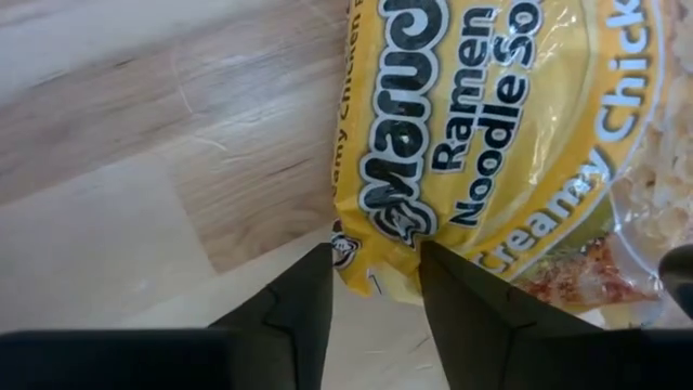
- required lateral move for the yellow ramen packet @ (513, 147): right
